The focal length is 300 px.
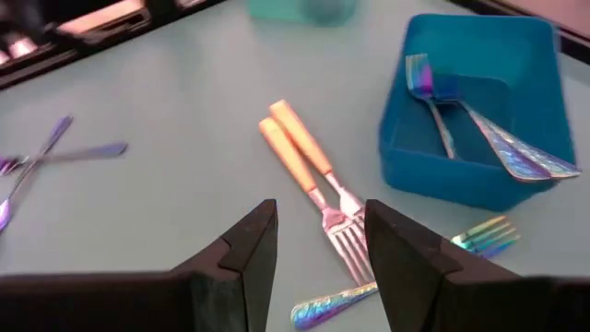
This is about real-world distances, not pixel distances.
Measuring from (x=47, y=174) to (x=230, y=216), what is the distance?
0.251m

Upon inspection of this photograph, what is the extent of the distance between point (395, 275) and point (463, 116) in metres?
0.274

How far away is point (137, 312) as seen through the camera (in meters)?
0.036

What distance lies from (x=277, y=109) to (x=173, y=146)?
0.421ft

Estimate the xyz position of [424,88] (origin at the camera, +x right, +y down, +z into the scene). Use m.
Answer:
(0.141, -0.082, 0.317)

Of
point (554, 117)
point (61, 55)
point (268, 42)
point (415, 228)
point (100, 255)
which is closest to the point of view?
point (415, 228)

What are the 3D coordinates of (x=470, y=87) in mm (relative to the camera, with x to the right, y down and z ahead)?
(196, -86, 326)

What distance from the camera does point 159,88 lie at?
1.382 ft

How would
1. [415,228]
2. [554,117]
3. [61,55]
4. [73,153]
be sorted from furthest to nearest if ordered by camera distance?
[61,55]
[73,153]
[554,117]
[415,228]

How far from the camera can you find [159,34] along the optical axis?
0.514m

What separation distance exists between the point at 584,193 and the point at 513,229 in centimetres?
6.9

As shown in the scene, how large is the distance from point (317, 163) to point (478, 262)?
0.229 meters

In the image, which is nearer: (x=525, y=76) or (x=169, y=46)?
(x=525, y=76)

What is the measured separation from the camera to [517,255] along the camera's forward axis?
0.731ft

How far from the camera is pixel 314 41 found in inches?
16.70

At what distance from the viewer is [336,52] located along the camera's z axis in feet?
1.318

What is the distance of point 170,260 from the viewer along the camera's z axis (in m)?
0.266

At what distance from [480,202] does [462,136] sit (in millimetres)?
78

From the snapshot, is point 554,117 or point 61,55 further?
point 61,55

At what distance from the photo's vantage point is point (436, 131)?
29.9 centimetres

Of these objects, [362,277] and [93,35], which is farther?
[93,35]

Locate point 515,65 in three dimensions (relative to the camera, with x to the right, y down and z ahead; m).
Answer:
(0.230, -0.102, 0.305)

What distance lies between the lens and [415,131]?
0.995 ft
